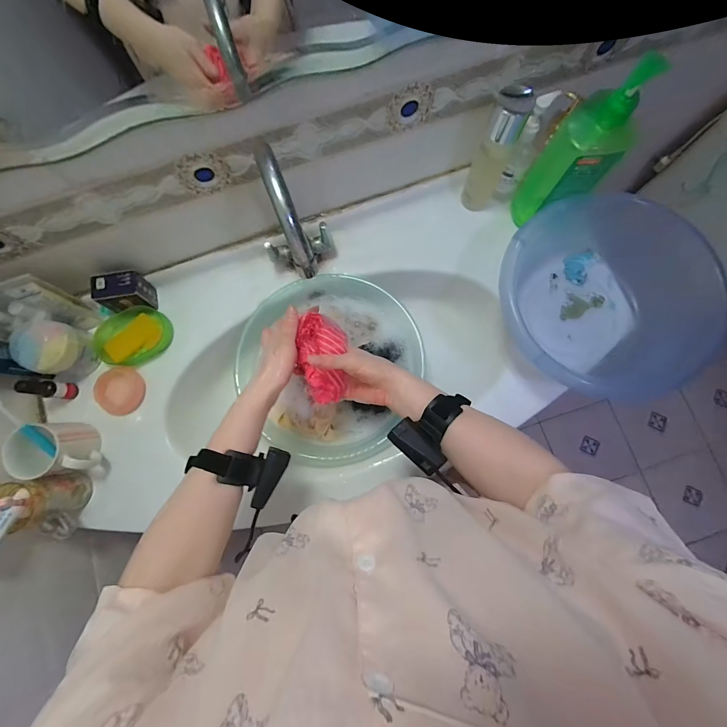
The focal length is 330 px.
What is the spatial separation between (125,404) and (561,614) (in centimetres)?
64.5

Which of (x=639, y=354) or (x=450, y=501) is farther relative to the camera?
(x=639, y=354)

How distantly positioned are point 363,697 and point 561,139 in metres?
0.634

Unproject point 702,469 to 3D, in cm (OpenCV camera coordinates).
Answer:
(126.1, 39.3, 123.6)

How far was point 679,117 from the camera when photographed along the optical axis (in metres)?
0.721

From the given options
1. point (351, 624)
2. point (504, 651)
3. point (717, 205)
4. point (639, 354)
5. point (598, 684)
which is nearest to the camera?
point (598, 684)

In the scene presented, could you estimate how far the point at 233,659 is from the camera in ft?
0.698

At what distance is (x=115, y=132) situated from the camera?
1.189 feet

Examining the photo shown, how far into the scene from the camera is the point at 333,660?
0.198 metres

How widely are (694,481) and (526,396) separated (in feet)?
4.091

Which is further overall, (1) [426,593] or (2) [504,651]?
(1) [426,593]

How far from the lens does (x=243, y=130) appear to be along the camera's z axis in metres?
0.412

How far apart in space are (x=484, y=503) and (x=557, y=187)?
18.59 inches

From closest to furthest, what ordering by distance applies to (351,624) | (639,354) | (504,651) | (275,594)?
(504,651) → (351,624) → (275,594) → (639,354)

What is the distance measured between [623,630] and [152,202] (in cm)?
64.9

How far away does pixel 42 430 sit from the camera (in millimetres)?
504

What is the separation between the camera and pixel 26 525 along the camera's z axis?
0.451m

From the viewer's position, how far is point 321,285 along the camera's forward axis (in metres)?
0.624

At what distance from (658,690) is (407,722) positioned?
0.116 meters

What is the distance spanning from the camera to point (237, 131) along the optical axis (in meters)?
0.411

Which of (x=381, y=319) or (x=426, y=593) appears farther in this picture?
(x=381, y=319)

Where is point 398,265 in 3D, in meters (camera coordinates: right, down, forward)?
(0.065, -0.181, 0.617)

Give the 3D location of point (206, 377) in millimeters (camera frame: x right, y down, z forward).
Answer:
(-286, 26, 607)
